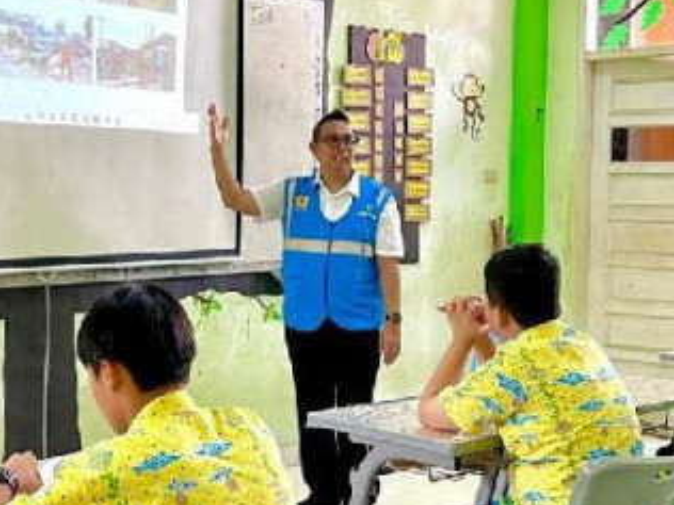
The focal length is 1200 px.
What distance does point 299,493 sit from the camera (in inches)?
201

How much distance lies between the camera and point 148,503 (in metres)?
1.64

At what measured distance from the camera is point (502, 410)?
2701mm

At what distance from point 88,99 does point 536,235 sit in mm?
3239

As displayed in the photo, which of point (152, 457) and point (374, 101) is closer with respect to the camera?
point (152, 457)

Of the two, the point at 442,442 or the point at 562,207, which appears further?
the point at 562,207

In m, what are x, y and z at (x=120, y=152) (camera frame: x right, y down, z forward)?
(-0.87, -0.40, 4.77)

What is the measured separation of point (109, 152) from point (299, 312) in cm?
100

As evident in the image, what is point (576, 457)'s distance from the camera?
2.65 m

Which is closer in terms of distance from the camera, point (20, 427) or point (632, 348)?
point (20, 427)

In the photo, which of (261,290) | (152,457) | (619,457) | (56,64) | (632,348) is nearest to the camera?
(152,457)

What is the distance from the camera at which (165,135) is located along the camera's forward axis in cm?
494

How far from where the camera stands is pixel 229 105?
17.1ft

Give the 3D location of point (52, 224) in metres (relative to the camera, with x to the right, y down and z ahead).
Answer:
(-1.10, -0.11, 4.56)

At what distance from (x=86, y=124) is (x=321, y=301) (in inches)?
45.5

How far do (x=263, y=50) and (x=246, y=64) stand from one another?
135 mm

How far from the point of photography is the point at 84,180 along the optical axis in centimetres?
465

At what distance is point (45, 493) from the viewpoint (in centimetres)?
165

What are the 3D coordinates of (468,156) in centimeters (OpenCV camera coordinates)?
(71, -53, 661)

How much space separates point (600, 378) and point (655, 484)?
25cm

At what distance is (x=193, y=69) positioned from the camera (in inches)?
198

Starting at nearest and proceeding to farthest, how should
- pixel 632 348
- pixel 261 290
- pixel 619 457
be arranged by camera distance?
pixel 619 457 < pixel 261 290 < pixel 632 348

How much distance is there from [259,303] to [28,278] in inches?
50.3
